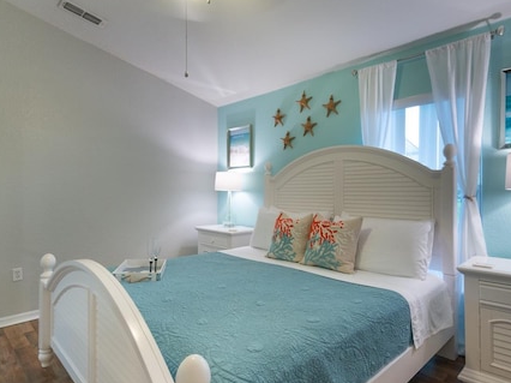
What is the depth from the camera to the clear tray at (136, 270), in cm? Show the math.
Opposite edges: (112, 272), (164, 270)
Physical size parallel to the image plane ~ 33.5 cm
Size in pixels = sqrt((164 - 112)**2 + (272 - 270)**2) = 52 px
Focal length ~ 320 px
Distance = focal length * physical size / size in pixels = 320 * 33.5 / 52 = 206.2 cm
